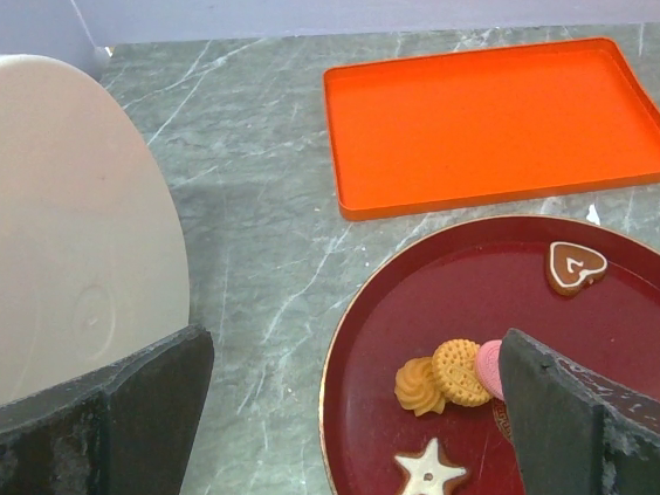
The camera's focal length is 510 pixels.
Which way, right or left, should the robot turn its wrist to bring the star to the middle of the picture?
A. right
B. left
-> A
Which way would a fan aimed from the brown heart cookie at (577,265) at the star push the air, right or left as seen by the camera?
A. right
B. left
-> B
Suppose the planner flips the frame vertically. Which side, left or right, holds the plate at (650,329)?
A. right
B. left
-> A
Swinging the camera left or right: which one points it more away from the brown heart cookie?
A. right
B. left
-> B
